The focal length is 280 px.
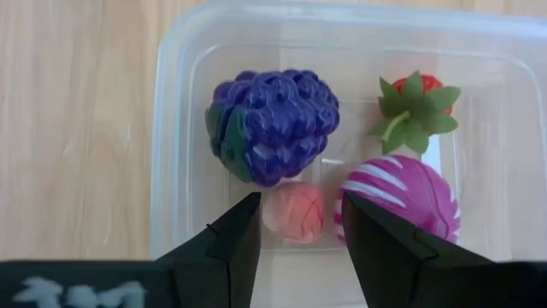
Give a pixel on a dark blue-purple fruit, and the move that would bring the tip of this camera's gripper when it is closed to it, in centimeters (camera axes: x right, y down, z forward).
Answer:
(270,125), offset (-1.2, -3.0, -0.8)

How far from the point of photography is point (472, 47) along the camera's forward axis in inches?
6.61

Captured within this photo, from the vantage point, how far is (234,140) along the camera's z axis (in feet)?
0.334

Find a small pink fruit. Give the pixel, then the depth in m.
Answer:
(293, 212), 0.119 m

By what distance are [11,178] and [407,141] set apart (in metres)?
0.190

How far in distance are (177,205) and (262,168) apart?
0.201 feet

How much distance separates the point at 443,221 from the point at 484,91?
106 mm

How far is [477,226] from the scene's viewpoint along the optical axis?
0.158 m

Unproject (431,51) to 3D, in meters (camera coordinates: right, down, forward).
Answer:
(0.094, -0.062, 0.164)

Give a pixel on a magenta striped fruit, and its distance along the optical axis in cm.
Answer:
(398, 201), 10.9 cm

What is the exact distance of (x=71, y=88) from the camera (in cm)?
13.9

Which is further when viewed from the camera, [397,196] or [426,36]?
[426,36]

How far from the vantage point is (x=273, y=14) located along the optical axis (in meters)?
0.154

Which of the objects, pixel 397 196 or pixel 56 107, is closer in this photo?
pixel 397 196

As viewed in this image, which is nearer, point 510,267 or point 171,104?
point 510,267

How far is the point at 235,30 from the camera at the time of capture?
151 millimetres

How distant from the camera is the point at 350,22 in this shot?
0.160 metres

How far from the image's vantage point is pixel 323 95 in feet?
0.390

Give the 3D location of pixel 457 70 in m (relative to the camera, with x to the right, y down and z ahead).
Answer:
(0.110, -0.051, 0.165)

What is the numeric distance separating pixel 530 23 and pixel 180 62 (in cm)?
21.6
